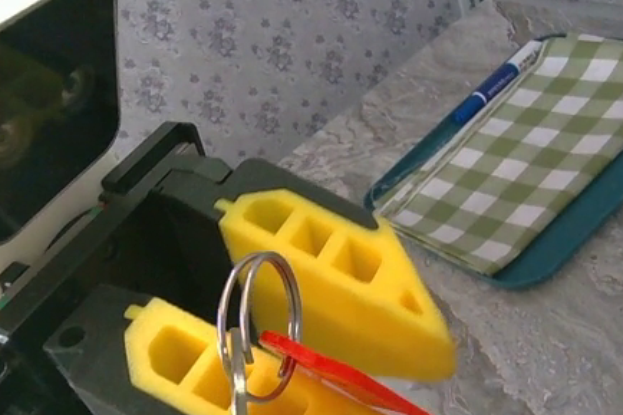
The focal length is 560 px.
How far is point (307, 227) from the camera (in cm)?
14.0
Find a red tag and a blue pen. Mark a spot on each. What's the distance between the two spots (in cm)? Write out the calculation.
Red tag: at (359, 385), depth ≈ 10.7 cm
Blue pen: at (526, 55), depth ≈ 62.1 cm
Difference in the image plane ≈ 40.8 cm
Depth difference = 62.1 - 10.7 = 51.4 cm
Distance = sqrt(difference in the image plane^2 + depth difference^2) = sqrt(40.8^2 + 51.4^2) = 65.6 cm
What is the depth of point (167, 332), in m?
0.119
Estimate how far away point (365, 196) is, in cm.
63.9
